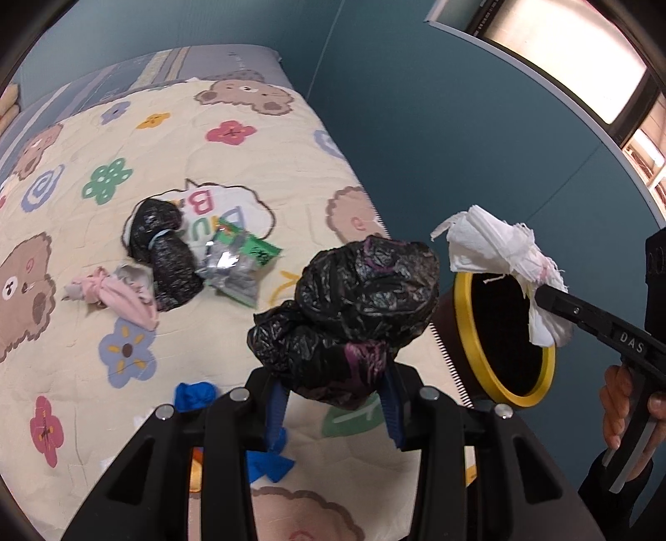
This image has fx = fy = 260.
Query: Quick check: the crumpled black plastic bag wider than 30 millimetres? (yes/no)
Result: Yes
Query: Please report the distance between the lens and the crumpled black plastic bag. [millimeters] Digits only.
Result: 86
